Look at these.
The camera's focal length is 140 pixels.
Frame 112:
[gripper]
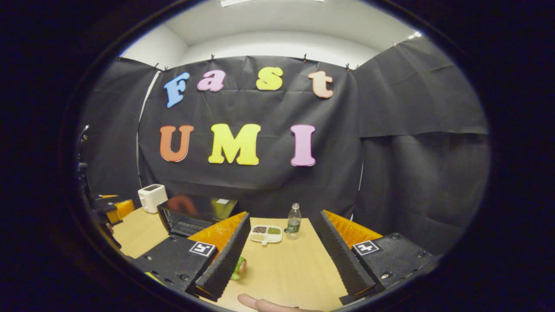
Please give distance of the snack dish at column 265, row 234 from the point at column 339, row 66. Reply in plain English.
They're about 161.0 centimeters apart.
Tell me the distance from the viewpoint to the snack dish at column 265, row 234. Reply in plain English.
About 61.0 centimeters from the camera.
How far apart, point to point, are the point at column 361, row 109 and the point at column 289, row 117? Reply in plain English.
60.5 centimeters or so.
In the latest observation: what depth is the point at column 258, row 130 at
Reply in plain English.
It's roughly 93.4 centimeters from the lens.
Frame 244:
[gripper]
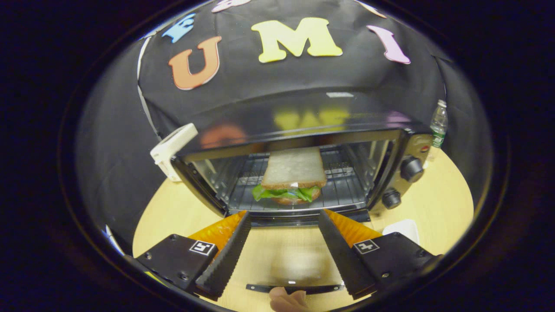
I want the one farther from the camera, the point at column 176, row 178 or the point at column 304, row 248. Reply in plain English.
The more distant is the point at column 176, row 178.
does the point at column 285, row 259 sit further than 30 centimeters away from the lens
no
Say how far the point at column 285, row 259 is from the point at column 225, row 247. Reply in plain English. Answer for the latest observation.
Approximately 18.4 centimeters.
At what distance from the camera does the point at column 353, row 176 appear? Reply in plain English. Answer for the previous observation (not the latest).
The point at column 353, row 176 sits about 93.5 centimeters away.
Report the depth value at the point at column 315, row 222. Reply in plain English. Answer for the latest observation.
It's roughly 22.5 centimeters from the lens.
